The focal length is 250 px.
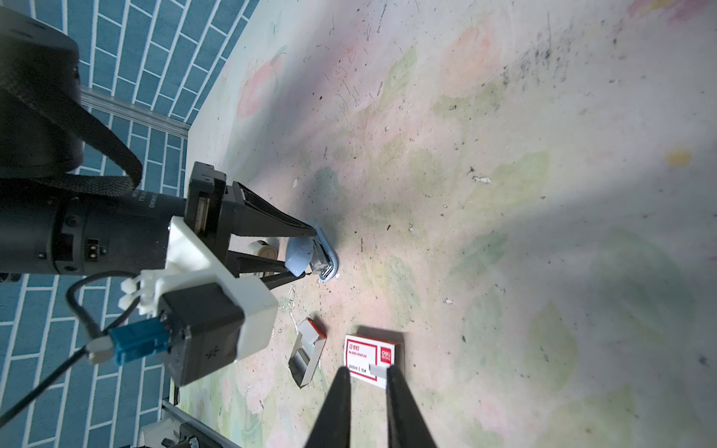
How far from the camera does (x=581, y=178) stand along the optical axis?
0.429ft

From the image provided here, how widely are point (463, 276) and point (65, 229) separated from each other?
0.226 meters

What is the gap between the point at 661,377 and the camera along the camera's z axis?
0.106 meters

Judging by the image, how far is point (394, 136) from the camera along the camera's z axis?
21.9 centimetres

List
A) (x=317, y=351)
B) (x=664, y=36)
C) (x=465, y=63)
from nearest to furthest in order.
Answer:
(x=664, y=36) < (x=465, y=63) < (x=317, y=351)

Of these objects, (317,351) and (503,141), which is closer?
(503,141)

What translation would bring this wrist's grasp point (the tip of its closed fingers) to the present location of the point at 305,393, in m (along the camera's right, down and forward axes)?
(-0.060, 0.104, 0.167)

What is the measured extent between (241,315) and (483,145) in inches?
6.59

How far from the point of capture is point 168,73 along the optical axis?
0.648m

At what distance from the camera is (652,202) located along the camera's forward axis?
0.113 meters

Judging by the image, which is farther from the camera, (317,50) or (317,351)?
(317,50)

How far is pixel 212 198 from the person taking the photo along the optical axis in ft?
0.526

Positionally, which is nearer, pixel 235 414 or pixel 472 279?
pixel 472 279

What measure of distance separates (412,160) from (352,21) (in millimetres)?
189

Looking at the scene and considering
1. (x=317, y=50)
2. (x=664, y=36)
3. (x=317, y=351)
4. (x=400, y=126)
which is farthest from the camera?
(x=317, y=50)

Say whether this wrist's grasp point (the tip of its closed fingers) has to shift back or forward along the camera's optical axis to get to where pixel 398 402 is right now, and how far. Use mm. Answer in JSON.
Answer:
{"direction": "back", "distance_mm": 20}

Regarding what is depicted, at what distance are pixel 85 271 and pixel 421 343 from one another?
0.211 metres

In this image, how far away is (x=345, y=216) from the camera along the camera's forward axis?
24.9cm

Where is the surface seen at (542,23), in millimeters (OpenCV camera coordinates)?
(107, -119, 152)

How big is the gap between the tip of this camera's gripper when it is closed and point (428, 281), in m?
0.102

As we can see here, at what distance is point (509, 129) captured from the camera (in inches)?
6.19

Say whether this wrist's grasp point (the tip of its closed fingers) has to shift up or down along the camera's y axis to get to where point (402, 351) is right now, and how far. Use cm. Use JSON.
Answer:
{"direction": "down", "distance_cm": 3.2}

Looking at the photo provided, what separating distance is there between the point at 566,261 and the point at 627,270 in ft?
0.073

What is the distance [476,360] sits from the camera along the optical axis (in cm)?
15.5

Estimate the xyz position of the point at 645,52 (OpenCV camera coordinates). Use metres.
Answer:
(0.134, -0.082, 0.120)

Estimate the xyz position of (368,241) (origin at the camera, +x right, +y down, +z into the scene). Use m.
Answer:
(0.004, 0.006, 0.226)

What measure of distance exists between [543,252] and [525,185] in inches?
1.48
